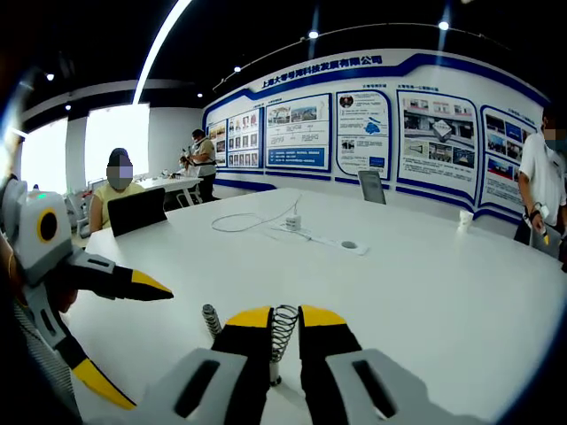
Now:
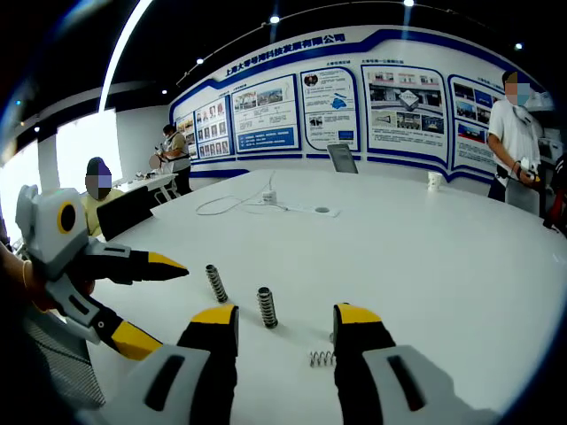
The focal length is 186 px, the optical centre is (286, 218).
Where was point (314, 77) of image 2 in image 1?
[350, 98]
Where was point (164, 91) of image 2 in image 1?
[199, 95]
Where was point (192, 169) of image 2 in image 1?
[218, 176]
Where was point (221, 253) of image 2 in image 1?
[228, 281]
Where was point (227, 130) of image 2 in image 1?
[258, 142]
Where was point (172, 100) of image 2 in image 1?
[207, 105]
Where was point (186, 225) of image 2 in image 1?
[198, 238]
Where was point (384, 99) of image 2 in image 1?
[417, 128]
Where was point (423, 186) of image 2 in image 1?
[452, 225]
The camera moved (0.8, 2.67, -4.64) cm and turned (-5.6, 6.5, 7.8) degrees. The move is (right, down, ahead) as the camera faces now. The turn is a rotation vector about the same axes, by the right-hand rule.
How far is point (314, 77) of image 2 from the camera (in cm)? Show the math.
Same point in image 1: (350, 98)
Lens distortion: too large to triangulate
Estimated depth ≈ 176.4 cm
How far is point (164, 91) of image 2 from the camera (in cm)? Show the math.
Same point in image 1: (199, 95)
Lens distortion: too large to triangulate
Estimated depth ≈ 280.7 cm
